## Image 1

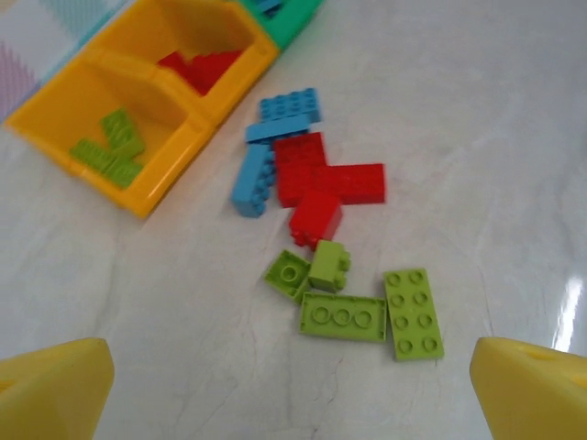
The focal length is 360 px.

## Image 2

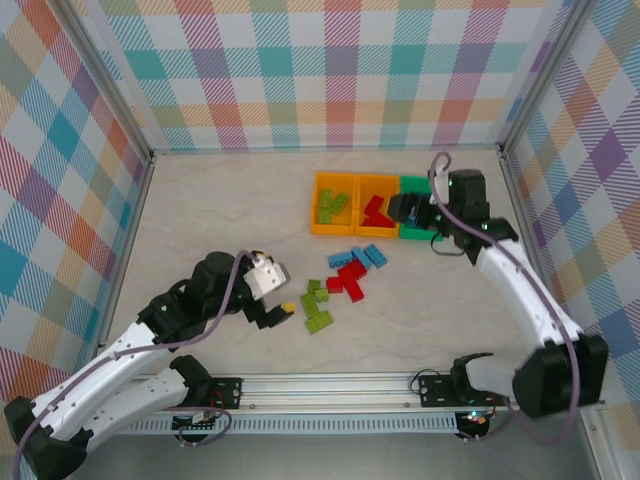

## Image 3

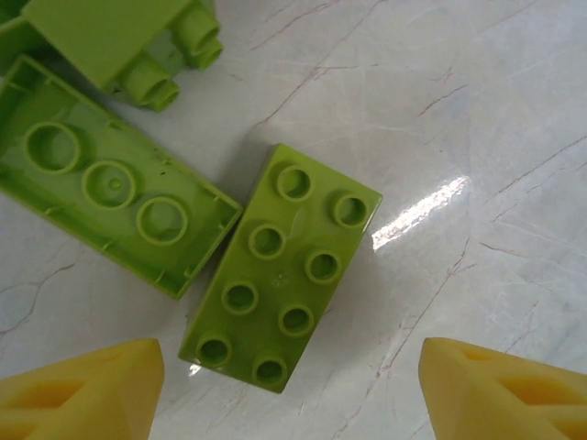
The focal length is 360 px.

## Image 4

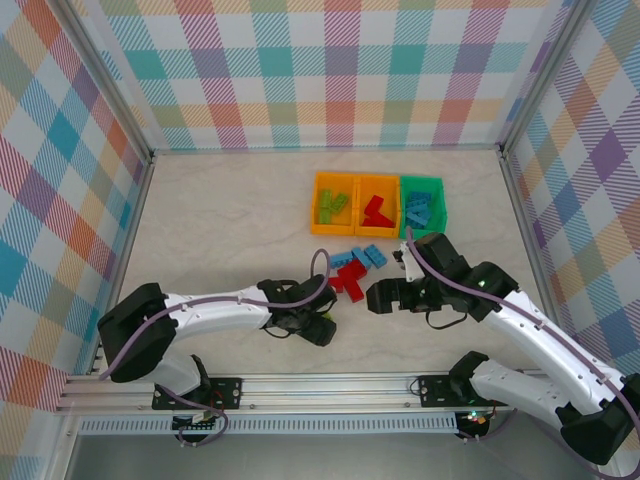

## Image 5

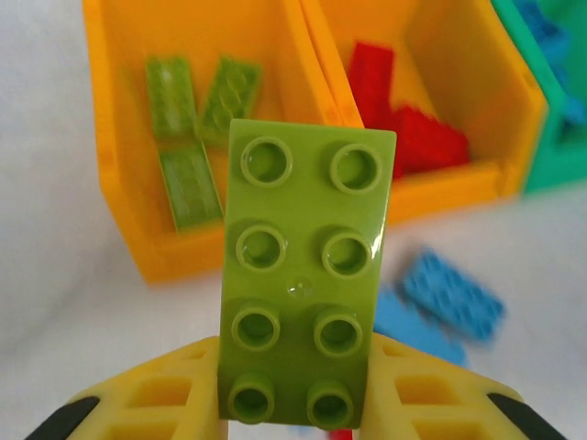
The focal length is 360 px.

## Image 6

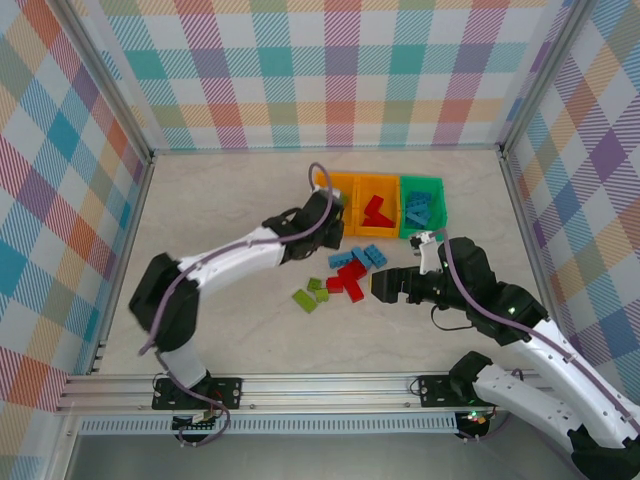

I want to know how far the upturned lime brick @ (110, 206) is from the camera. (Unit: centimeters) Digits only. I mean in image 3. 9
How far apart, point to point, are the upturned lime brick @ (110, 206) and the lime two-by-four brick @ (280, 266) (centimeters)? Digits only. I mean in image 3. 5
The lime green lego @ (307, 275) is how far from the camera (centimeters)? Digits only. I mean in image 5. 7
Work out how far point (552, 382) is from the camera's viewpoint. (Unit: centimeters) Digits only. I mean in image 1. 7
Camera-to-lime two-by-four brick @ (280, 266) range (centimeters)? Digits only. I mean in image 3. 9
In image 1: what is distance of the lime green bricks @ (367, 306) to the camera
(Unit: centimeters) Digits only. 27
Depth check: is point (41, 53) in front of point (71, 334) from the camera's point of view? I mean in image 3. yes
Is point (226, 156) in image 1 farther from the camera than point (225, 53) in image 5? yes
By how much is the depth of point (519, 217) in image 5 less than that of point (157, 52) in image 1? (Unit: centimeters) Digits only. 19
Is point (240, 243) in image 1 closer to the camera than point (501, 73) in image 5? no
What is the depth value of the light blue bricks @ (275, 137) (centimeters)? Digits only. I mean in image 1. 35
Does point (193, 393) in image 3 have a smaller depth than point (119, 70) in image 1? yes
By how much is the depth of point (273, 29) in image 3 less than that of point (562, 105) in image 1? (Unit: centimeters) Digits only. 23
